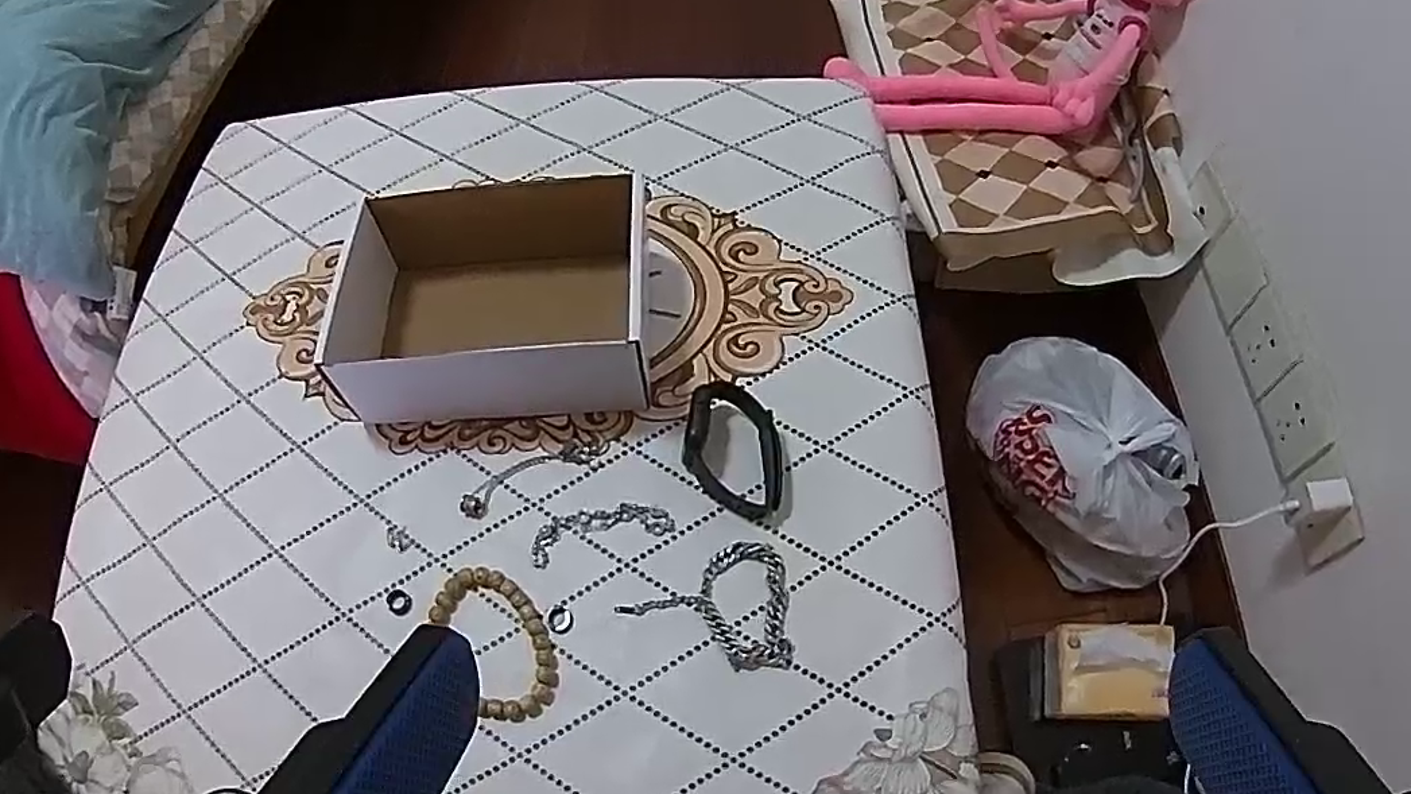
Q1. Would a gripper nudging the pink plush toy straight to the image's closest side edge push it right or left? Return JSON.
A1. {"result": "right"}

Q2. Someone told to hand over the right one of the black wristband and the pink plush toy, as seen in this photo, gives the black wristband. Was that wrong? Return JSON.
A2. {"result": "yes"}

Q3. Which way should the wrist camera pan, left or right, to bring the plastic bag @ x=1085, y=465 to the middle of the image? Return JSON.
A3. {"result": "right"}

